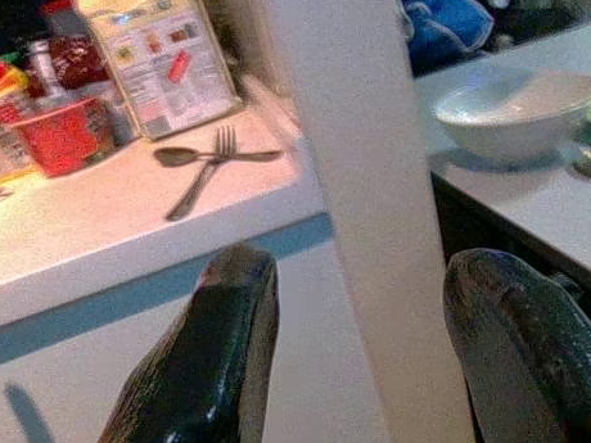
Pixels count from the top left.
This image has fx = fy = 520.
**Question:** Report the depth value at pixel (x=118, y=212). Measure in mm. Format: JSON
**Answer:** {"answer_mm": 476}

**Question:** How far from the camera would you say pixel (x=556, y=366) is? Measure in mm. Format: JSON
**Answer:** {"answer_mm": 62}

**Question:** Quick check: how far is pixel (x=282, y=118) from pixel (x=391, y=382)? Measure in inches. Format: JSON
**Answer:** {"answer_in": 11.2}

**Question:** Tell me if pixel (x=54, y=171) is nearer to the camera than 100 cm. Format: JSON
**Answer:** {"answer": true}

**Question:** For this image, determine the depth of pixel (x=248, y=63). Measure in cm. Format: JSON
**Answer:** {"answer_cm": 68.0}

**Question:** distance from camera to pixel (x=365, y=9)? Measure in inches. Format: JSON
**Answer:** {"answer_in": 14.8}

